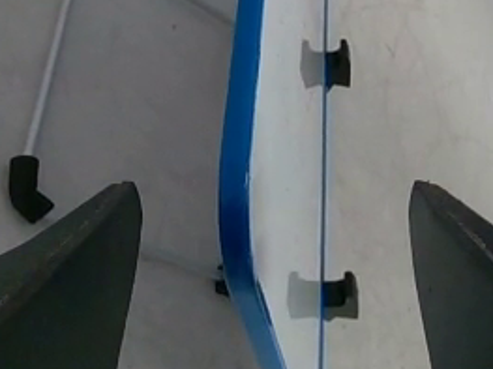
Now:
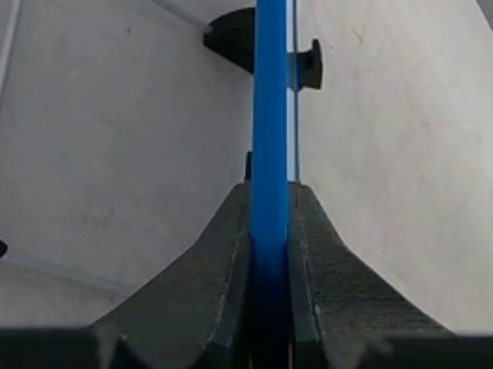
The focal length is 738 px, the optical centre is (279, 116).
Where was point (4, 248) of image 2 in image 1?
[51, 205]
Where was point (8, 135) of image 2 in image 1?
[63, 106]
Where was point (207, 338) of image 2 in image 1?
on the gripper
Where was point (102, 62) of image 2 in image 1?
[148, 52]
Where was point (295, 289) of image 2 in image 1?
on the gripper
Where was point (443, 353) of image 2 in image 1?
on the gripper
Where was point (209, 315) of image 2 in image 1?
on the gripper
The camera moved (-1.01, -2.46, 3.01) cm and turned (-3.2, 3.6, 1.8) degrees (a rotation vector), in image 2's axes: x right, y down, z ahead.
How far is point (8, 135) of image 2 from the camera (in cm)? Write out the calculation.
Match in image 1: (63, 106)
Lens distortion: small
With the camera's turn undone = (63, 106) rotated by (3.2, -3.6, -1.8) degrees = (10, 72)
Disparity in y = 72 - 135 = -63 px
Pixels from centre = 72 - 116 = -44 px
Depth = (focal length * move down - pixels from centre * move ahead) / disparity = (738 * (-2.46) - (-44) * 3.01) / (-63) = (-1815.48 - (-132.44)) / (-63) = -1683.04 / (-63) = 26.7 cm
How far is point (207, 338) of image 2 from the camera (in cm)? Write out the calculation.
Match in image 1: it moves with the camera, so can't triangulate
Depth ~ 7.5 cm
